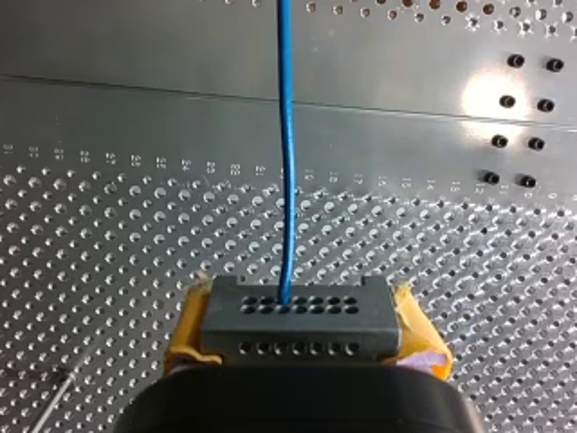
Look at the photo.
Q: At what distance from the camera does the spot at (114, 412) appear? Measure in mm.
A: 503 millimeters
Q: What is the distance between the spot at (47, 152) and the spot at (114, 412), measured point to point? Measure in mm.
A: 245 millimeters
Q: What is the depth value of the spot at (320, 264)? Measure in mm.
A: 462 millimeters
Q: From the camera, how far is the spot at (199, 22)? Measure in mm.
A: 408 millimeters
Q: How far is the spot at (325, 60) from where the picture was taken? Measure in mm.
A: 415 millimeters
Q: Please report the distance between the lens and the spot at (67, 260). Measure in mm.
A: 460 millimeters
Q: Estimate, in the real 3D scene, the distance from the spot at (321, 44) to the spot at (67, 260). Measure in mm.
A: 274 millimeters
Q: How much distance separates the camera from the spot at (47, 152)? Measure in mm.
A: 435 millimeters
